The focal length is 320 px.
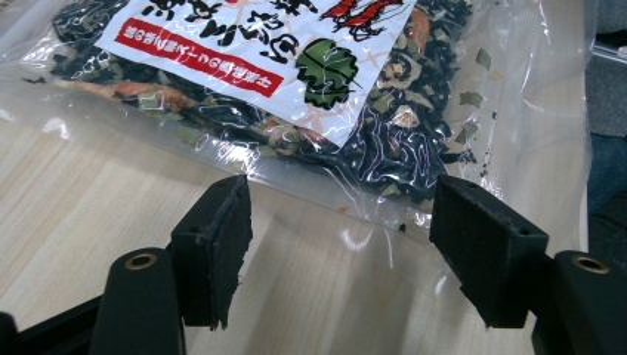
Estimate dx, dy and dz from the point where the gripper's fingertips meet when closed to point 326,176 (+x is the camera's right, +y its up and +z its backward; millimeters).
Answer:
(-5, 7, -6)

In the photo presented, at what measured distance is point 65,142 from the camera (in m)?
0.13

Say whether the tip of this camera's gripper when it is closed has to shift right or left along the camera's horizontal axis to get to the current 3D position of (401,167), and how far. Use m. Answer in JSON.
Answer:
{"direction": "right", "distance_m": 0.022}

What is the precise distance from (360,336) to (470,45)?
0.443ft

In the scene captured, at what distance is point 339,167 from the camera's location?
0.12m

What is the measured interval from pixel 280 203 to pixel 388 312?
0.181 ft

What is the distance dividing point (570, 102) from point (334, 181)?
0.13 meters

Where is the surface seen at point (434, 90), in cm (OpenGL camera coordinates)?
(5.1, 3.6, -13.2)

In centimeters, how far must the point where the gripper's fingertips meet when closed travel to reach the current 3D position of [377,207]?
1.9

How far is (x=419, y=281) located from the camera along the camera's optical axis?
11.4 cm

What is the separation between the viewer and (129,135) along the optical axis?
135 mm

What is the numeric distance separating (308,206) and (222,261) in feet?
0.19

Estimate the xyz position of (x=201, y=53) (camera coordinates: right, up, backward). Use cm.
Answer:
(-4.6, 5.1, -13.3)

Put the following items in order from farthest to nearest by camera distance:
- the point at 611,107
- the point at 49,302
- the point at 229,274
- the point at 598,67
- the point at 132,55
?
the point at 598,67 → the point at 611,107 → the point at 132,55 → the point at 49,302 → the point at 229,274

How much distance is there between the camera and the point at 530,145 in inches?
5.56

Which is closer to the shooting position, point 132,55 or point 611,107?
point 132,55

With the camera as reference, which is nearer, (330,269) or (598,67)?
(330,269)

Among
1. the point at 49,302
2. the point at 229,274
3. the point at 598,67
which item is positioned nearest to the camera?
the point at 229,274

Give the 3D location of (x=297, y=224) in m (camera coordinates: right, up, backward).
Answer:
(-0.005, -0.018, -0.122)

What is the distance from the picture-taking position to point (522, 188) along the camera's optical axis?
0.13m

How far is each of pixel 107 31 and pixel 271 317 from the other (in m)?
0.14

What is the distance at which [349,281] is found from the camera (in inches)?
4.46

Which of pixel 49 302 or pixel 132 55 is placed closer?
pixel 49 302

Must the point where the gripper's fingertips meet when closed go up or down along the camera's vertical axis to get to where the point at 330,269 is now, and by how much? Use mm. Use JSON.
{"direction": "down", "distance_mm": 27}

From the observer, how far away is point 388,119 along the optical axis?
12.3 cm

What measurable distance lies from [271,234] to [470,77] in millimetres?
106

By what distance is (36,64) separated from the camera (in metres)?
0.14
